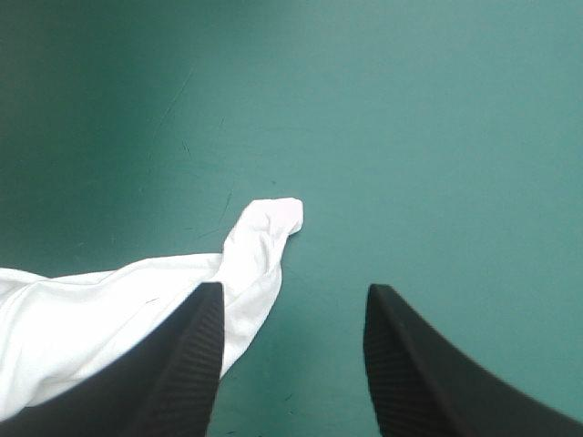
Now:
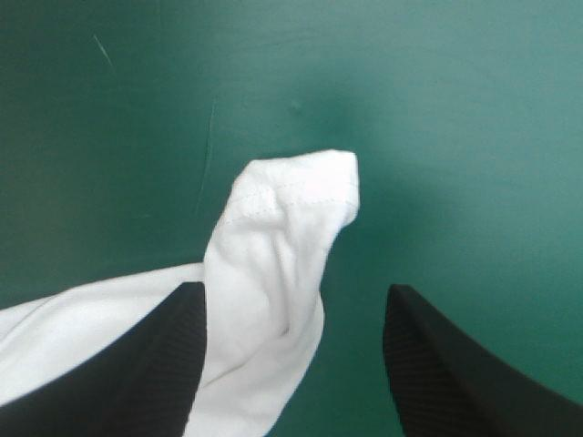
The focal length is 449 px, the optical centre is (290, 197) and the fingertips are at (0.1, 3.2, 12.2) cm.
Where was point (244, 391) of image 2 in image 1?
[236, 314]
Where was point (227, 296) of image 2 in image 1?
[235, 261]
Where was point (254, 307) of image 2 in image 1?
[248, 267]
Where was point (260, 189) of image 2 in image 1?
[257, 212]
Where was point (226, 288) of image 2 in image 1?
[235, 258]
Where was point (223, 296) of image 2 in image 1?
[233, 262]
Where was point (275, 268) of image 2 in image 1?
[261, 247]
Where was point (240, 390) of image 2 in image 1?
[234, 313]
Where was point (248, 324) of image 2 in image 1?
[246, 277]
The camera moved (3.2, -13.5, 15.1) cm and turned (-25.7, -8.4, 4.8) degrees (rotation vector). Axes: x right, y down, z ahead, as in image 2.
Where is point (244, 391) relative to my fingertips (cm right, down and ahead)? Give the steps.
Same point in image 1: (236, 314)
Lens distortion: small
Without the rotation = (236, 314) rotated by (25.7, 8.4, -4.8) degrees = (305, 110)
Parallax in y = 110 - 391 = -281 px
Pixels from centre = 110 - 197 = -87 px
Depth = (focal length * move down - pixels from centre * move ahead) / parallax = (449 * (-13.5) - (-87) * 15.1) / (-281) = (-6061.5 - (-1313.7)) / (-281) = -4747.8 / (-281) = 16.9 cm
Right of the camera = (x - centre x) * depth / focal length = (244 - 290) * 16.9 / 449 = -1.7 cm
Down from the camera = (y - centre y) * depth / focal length = (391 - 197) * 16.9 / 449 = 7.3 cm
From the fingertips = (right, down, depth) - fingertips = (-1.7, 7.3, 16.9) - (0.1, 3.2, 12.2) = (-1.8, 4.1, 4.7) cm
Between the fingers? no
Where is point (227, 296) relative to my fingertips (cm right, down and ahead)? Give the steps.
Same point in image 1: (235, 261)
Lens distortion: small
Without the rotation = (235, 261) rotated by (25.7, 8.4, -4.8) degrees = (298, 57)
Parallax in y = 57 - 296 = -239 px
Pixels from centre = 57 - 197 = -140 px
Depth = (focal length * move down - pixels from centre * move ahead) / parallax = (449 * (-13.5) - (-140) * 15.1) / (-239) = (-6061.5 - (-2114)) / (-239) = -3947.5 / (-239) = 16.5 cm
Right of the camera = (x - centre x) * depth / focal length = (227 - 290) * 16.5 / 449 = -2.3 cm
Down from the camera = (y - centre y) * depth / focal length = (296 - 197) * 16.5 / 449 = 3.6 cm
From the fingertips = (right, down, depth) - fingertips = (-2.3, 3.6, 16.5) - (0.1, 3.2, 12.2) = (-2.4, 0.4, 4.3) cm
Between the fingers? no
